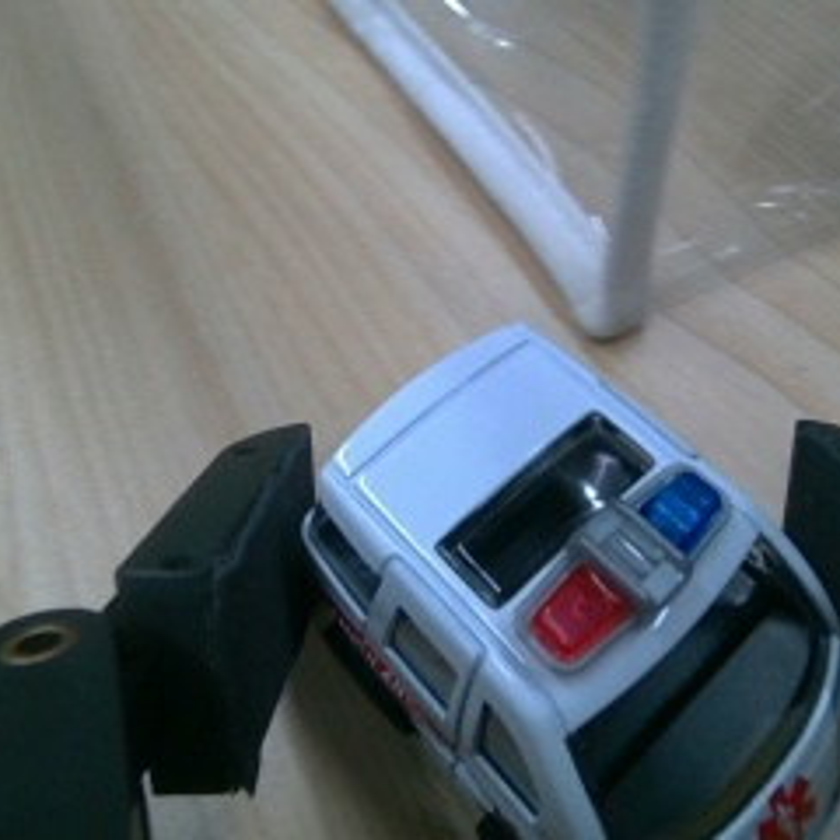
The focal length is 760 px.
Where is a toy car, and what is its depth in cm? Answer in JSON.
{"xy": [586, 617], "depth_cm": 6.7}
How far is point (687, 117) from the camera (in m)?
0.153
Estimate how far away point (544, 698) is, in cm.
6.4
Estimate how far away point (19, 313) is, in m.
0.130
